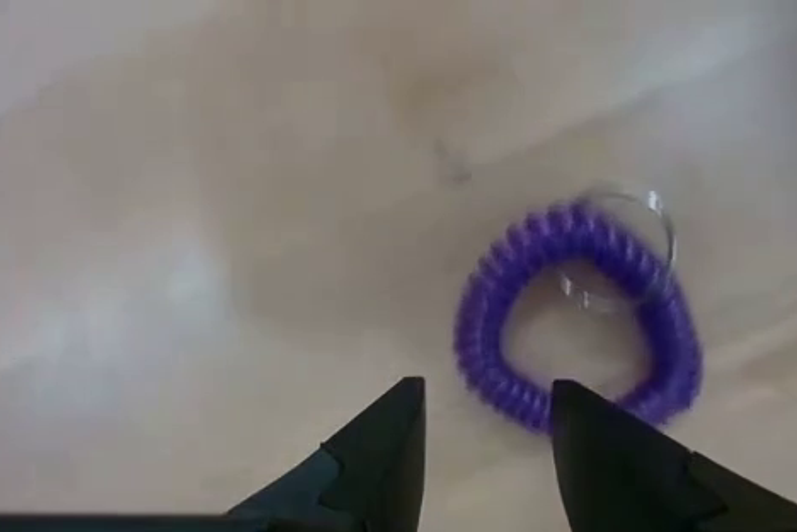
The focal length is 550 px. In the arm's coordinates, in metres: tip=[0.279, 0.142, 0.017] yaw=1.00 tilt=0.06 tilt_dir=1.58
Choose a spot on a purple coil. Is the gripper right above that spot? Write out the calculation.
Purple coil: pixel (567, 232)
Where the gripper would land: (491, 379)
Error right in the image ≈ 0.014 m
Error up in the image ≈ 0.033 m
Image right, in the arm's axes = (cos(yaw), sin(yaw)) = (cos(1.00), sin(1.00)) = (0.540, 0.841)
Image up, in the arm's axes = (-sin(yaw), cos(yaw)) = (-0.841, 0.540)
Move = error right × image right + error up × image up = 0.014 × (0.540, 0.841) + 0.033 × (-0.841, 0.540) = (-0.020, 0.030) m
New position = tip + move = (0.279, 0.142) + (-0.020, 0.030) = (0.259, 0.172) m
Length of the move = √((-0.020)² + 0.030²) = 0.036 m
Lined up (within 0.02 m)? 0.036 ≥ 0.02, so no
